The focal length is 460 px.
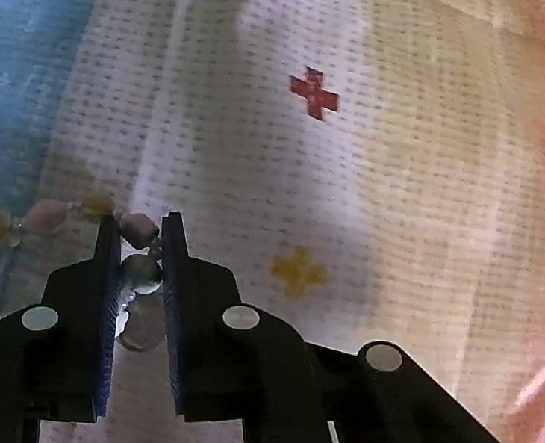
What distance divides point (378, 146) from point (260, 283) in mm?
61

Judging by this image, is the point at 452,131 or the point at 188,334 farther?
the point at 452,131

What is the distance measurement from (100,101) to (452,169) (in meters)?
0.13

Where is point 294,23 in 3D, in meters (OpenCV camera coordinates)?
(0.010, -0.069, 0.154)

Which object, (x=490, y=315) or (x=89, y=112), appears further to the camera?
(x=490, y=315)

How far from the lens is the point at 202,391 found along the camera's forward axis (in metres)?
0.07

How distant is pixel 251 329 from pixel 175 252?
0.03 meters

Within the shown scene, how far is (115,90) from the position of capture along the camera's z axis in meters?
0.14

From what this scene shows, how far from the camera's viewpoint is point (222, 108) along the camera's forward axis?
0.468 feet

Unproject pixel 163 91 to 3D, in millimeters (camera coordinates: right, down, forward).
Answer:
(-35, -41, 140)

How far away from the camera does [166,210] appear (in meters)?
0.13

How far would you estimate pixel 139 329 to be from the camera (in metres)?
0.13

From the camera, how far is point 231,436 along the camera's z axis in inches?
5.00

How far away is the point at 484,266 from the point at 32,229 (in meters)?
0.16

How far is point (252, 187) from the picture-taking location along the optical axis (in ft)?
0.46

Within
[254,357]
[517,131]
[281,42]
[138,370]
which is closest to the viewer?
[254,357]

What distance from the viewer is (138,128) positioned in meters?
0.14

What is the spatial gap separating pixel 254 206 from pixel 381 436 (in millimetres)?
87

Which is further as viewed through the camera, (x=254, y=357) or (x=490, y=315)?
(x=490, y=315)

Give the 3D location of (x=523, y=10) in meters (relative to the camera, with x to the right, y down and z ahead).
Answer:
(0.136, -0.094, 0.193)

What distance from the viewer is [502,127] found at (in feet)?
0.56

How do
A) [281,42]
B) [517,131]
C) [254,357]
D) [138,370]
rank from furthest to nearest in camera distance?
[517,131]
[281,42]
[138,370]
[254,357]

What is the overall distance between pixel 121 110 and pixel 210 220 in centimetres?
4.5
